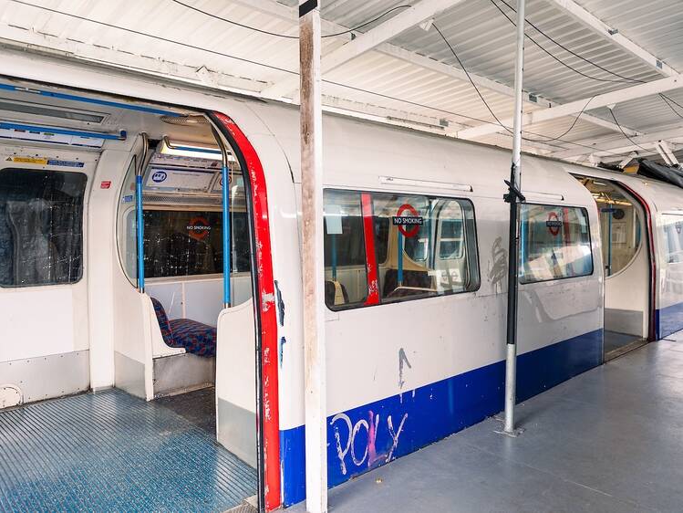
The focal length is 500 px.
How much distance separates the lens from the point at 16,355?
13.5 ft

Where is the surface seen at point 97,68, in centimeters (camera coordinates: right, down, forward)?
(-117, -91, 241)

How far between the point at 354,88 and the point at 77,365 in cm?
491

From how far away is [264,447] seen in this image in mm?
2699

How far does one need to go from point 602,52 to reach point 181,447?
591cm

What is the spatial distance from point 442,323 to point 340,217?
1.15m

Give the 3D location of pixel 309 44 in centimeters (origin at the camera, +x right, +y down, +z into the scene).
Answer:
(-17, -111, 263)

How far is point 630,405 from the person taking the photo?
4.52 m

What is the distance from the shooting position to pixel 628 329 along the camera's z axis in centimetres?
745

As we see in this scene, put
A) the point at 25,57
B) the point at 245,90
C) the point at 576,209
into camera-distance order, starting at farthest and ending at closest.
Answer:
the point at 245,90, the point at 576,209, the point at 25,57

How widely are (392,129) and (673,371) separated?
4.38 m

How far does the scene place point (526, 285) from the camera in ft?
14.5

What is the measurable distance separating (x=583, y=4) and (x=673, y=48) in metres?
1.91

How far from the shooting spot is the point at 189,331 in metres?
4.75

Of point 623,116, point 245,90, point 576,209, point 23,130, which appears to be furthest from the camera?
point 623,116

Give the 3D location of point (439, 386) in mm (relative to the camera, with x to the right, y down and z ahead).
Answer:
(705, 930, 3590)

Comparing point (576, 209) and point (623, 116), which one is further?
point (623, 116)

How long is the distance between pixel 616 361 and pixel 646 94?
3.15 meters

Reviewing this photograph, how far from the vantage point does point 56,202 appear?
4.36 m

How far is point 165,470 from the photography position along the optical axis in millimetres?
3124

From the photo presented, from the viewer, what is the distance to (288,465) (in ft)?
8.95

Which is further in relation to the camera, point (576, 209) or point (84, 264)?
point (576, 209)

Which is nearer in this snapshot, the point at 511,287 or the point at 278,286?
the point at 278,286
